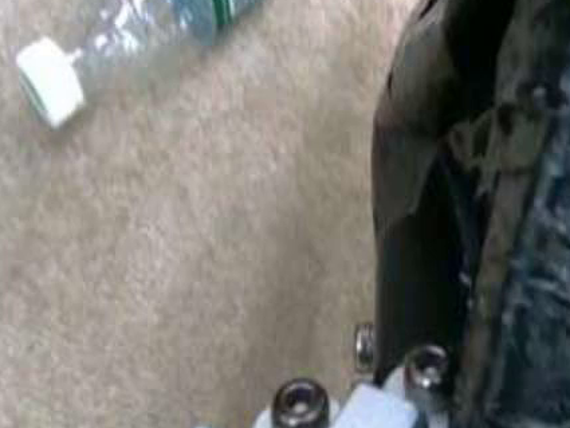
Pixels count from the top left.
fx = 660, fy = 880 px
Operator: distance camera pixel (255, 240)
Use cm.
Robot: 38.4
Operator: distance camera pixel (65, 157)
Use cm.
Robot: 38.2
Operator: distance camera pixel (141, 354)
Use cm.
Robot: 35.5
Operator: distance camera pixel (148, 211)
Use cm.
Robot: 37.9
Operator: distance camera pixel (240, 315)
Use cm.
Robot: 36.8
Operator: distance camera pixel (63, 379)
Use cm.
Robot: 34.7
